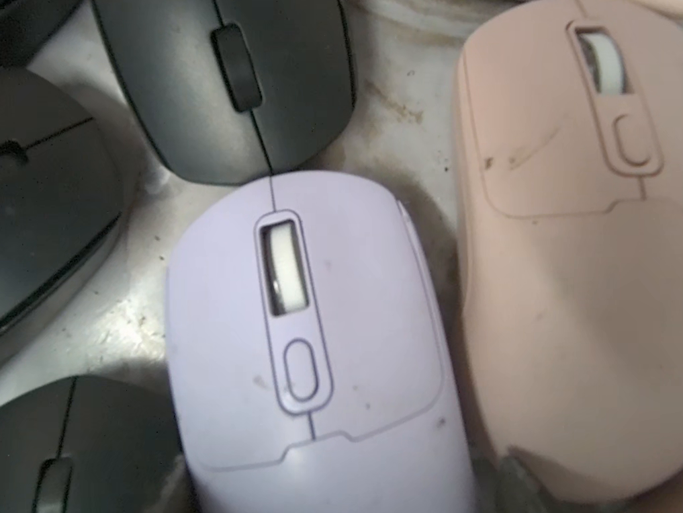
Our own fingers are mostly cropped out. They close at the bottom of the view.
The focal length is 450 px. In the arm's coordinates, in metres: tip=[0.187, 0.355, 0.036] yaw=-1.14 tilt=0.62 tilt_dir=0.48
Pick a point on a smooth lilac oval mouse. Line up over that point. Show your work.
Smooth lilac oval mouse: at (307, 354)
Going straight down, the gripper lands at: (352, 485)
Gap right in the picture ≈ -0.008 m
Gap up in the picture ≈ 0.027 m
Picture right, in the arm's axes = (cos(yaw), sin(yaw)) = (cos(-1.14), sin(-1.14)) = (0.418, -0.909)
Picture up, in the arm's axes = (-sin(yaw), cos(yaw)) = (0.909, 0.418)
Move = gap right · picture right + gap up · picture up = -0.008 · (0.418, -0.909) + 0.027 · (0.909, 0.418) = (0.021, 0.019) m
Goal = tip + move = (0.187, 0.355) + (0.021, 0.019) = (0.208, 0.374) m
Distance to move = √(0.021² + 0.019²) = 0.028 m
Already lined up (within 0.02 m)? 0.028 ≥ 0.02, so no
